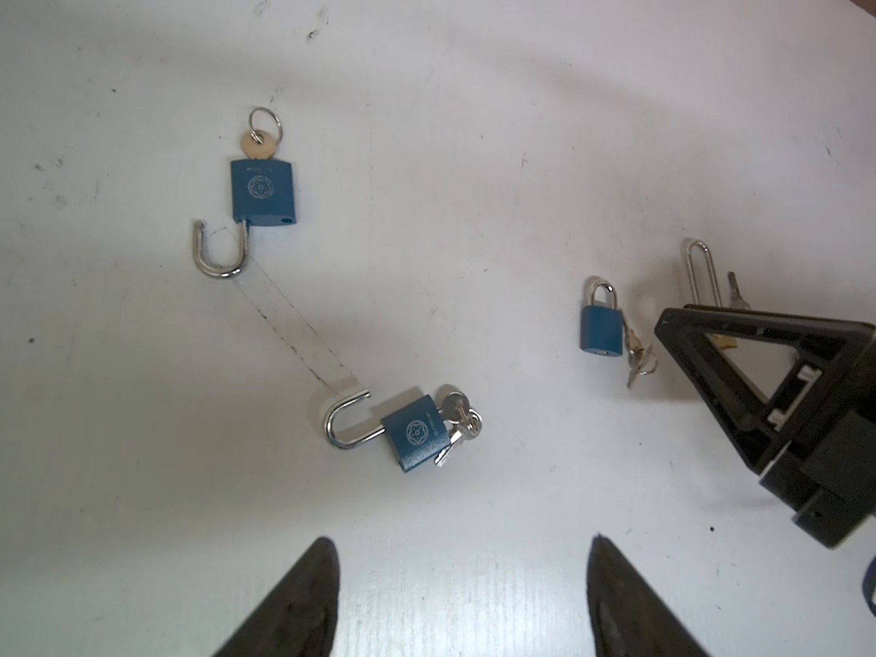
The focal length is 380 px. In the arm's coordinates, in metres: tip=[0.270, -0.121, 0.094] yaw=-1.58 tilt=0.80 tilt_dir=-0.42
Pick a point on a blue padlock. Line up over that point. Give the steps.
Blue padlock: at (415, 429)
Going straight down, the gripper lands at: (389, 512)
Error right in the picture ≈ 0.008 m
Error up in the picture ≈ 0.033 m
Picture right, in the arm's axes = (cos(yaw), sin(yaw)) = (cos(-1.58), sin(-1.58)) = (-0.009, -1.000)
Picture up, in the arm's axes = (-sin(yaw), cos(yaw)) = (1.000, -0.009)
Move = error right × picture right + error up × picture up = 0.008 × (-0.009, -1.000) + 0.033 × (1.000, -0.009) = (0.033, -0.008) m
Goal = tip + move = (0.270, -0.121) + (0.033, -0.008) = (0.303, -0.129) m
Length of the move = √(0.033² + (-0.008)²) = 0.034 m
Lined up to begin with (within 0.02 m)? 0.034 ≥ 0.02, so no
